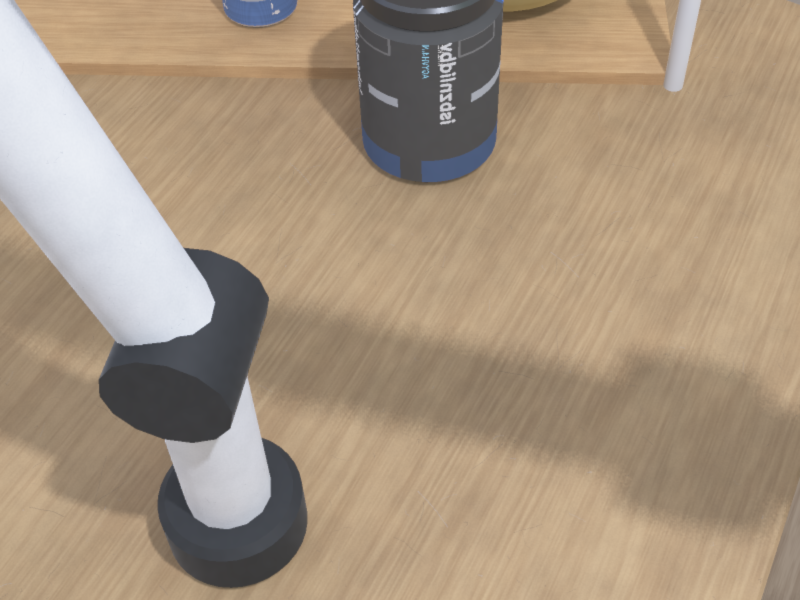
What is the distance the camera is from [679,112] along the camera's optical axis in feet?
2.425

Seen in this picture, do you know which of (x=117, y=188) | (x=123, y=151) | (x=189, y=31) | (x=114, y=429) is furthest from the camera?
(x=189, y=31)

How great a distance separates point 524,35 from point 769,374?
308mm

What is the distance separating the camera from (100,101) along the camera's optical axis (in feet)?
2.502

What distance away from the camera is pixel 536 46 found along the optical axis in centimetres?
77.2

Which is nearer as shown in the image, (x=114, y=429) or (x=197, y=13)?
(x=114, y=429)

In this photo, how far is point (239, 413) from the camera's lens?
0.458 meters

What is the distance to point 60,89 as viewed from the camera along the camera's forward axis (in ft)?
1.140

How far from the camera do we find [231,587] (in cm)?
52.8

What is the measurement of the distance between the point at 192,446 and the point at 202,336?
2.63 inches

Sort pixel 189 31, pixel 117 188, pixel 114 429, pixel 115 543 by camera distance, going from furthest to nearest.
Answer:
pixel 189 31
pixel 114 429
pixel 115 543
pixel 117 188

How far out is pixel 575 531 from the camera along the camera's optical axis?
54.6 centimetres

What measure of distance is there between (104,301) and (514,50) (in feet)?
1.489

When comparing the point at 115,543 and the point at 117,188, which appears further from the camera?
the point at 115,543

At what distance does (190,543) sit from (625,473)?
0.717 ft

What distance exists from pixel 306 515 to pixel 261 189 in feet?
0.788

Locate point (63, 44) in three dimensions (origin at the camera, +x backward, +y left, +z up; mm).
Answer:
(-788, 237, 180)

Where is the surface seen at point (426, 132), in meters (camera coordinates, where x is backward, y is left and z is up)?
(-0.664, -0.016, 0.100)

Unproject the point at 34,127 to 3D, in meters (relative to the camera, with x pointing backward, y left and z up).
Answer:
(-0.341, 0.111, 0.053)

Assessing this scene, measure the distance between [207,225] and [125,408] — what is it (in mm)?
271

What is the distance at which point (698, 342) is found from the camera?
618mm

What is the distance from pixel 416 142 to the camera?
671mm
